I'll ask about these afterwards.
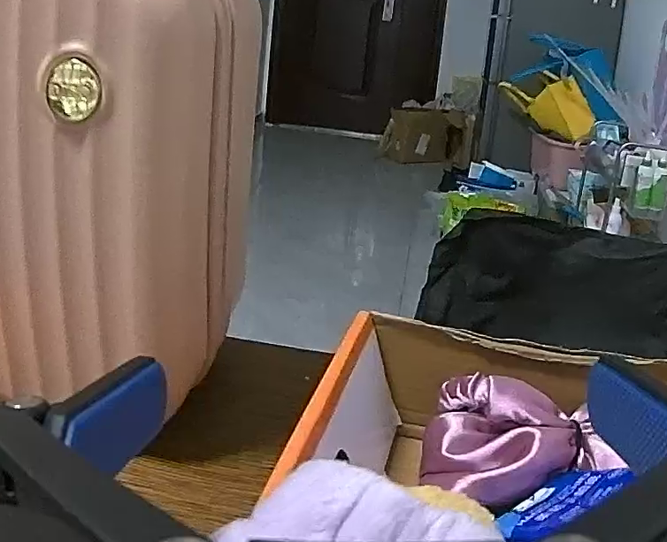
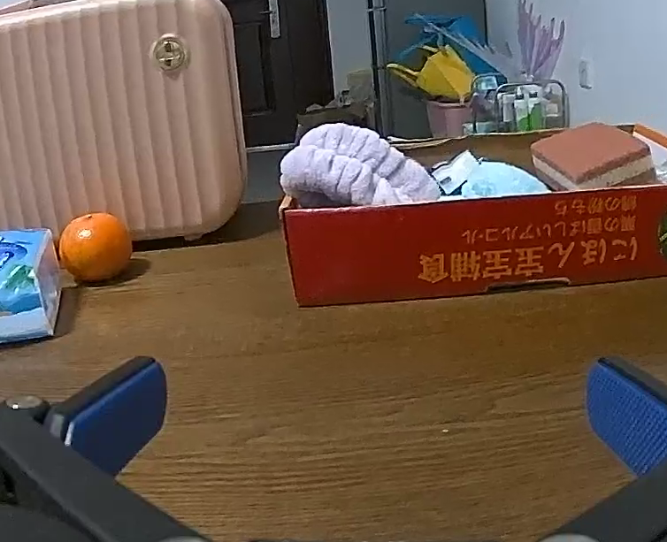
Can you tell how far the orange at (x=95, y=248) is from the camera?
approx. 0.53 m

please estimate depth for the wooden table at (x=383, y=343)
approx. 0.41 m

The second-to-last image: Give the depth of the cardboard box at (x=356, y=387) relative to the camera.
approx. 0.29 m

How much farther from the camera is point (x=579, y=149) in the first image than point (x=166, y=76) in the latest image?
1.67 m

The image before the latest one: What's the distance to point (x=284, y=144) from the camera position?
approx. 4.19 m

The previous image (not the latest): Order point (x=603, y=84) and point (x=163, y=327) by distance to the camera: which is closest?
point (x=163, y=327)

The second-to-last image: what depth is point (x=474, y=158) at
approx. 3.01 m

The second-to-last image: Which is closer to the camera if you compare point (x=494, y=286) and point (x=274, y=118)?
point (x=494, y=286)

